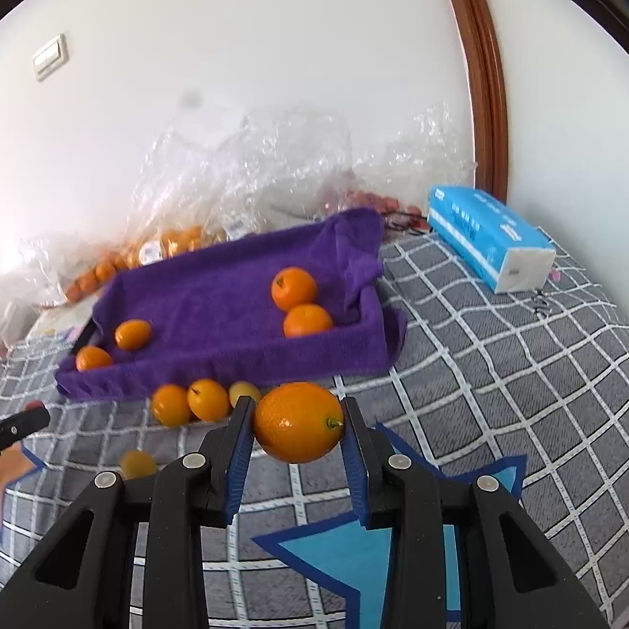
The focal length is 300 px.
Claim one: the blue tissue pack is longer than the oval orange fruit @ (x=299, y=422). Claim two: the blue tissue pack is shorter than the oval orange fruit @ (x=299, y=422). Which one can be rejected, claim one or claim two?
Answer: Claim two
After a horizontal flip of the image, would the blue tissue pack sit on the left side of the oval orange fruit @ (x=299, y=422)?
Answer: Yes
Does a tool sliding straight from the oval orange fruit @ (x=299, y=422) to the blue tissue pack move toward the image's right edge?
Answer: Yes
If you scatter-plot the objects' pixel coordinates on matplotlib's default y-up axes without inverting them, which of the blue tissue pack or the oval orange fruit @ (x=299, y=422) is plotted lower?
Answer: The blue tissue pack
With two side-by-side cameras at this spot, which would have the bigger pixel offset between views: the blue tissue pack or the oval orange fruit @ (x=299, y=422)?
Answer: The oval orange fruit
In a depth visualization where nearer surfaces are drawn brighter, which would appear darker, the oval orange fruit @ (x=299, y=422) or the blue tissue pack?
Answer: The blue tissue pack
